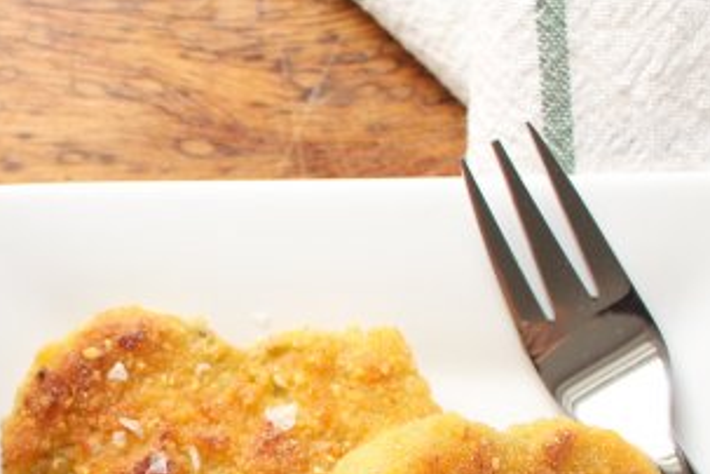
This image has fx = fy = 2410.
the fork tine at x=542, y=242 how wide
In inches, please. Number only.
0.2
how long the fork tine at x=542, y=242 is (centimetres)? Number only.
3.5
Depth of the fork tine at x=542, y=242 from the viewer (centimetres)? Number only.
45.5
